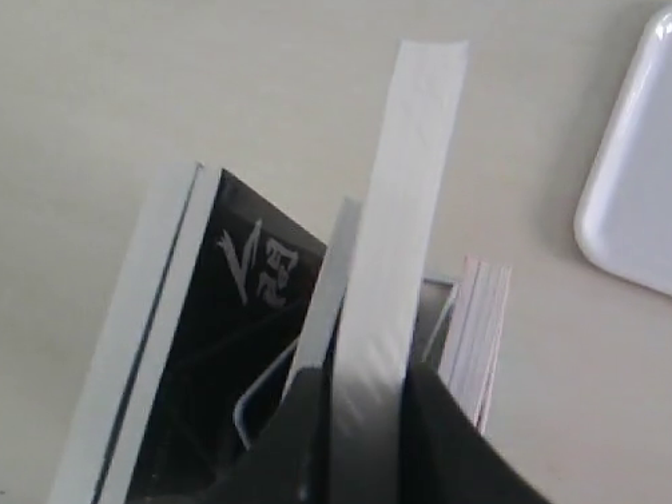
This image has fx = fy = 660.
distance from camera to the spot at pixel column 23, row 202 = 53.6 cm
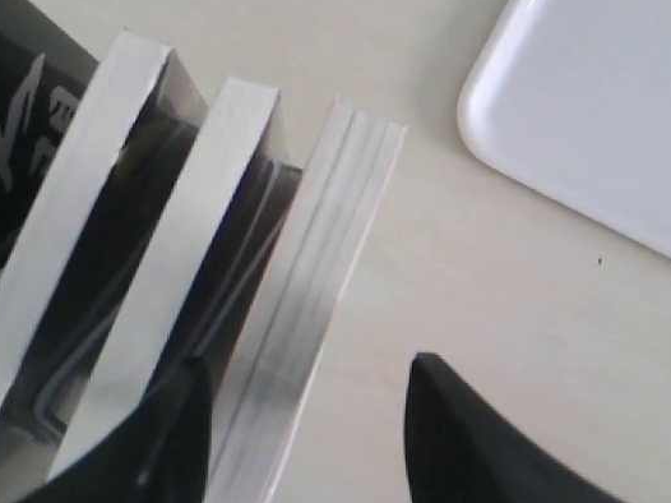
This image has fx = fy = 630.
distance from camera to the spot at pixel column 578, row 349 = 33.5 cm
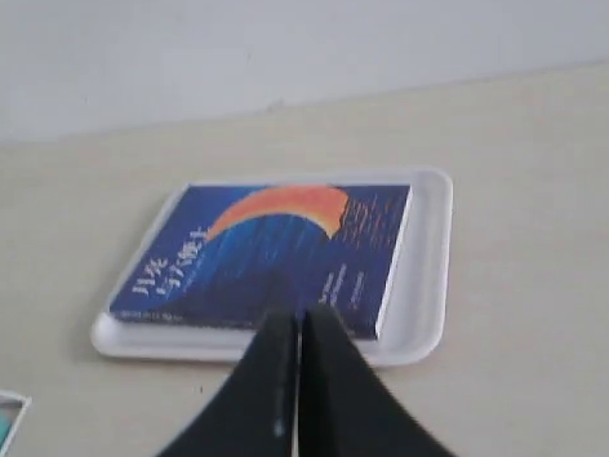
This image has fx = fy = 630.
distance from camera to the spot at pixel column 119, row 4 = 63.5 cm
